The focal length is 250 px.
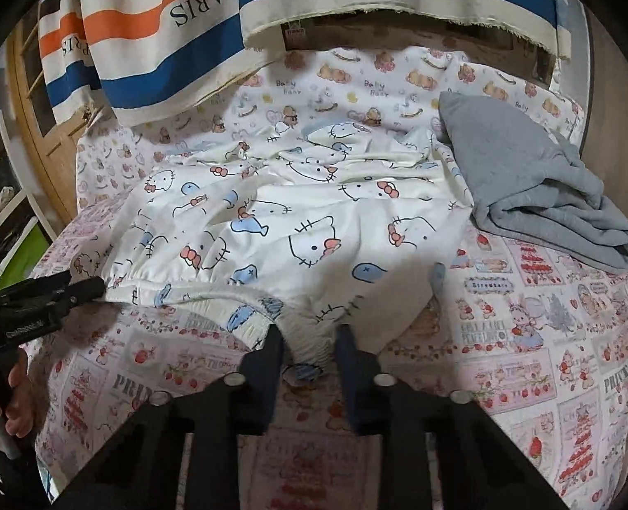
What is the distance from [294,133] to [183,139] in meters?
0.219

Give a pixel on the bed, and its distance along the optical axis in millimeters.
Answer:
[515, 359], 106 millimeters

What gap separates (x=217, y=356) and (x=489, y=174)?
252 mm

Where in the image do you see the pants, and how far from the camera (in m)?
[301, 219], 0.202 m

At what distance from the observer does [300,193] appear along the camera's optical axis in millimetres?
226

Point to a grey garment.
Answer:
[548, 203]

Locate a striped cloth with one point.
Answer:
(177, 59)

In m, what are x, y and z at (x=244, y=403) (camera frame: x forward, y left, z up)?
(0.067, 0.022, -0.046)

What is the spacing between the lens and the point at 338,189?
218mm

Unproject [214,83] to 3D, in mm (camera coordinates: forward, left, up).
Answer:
(304, 152, 267)

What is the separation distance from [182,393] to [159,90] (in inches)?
15.01

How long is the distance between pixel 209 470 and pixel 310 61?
418 millimetres

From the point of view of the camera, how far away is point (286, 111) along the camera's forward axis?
1.171ft

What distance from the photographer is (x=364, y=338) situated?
0.129m

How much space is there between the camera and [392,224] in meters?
0.182

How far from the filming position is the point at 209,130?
1.282 feet

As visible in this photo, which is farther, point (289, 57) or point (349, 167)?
point (289, 57)

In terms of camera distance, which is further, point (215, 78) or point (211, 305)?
point (215, 78)

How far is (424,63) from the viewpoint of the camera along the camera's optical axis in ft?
0.863

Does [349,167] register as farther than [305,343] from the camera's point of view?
Yes

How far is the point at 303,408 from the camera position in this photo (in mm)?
109
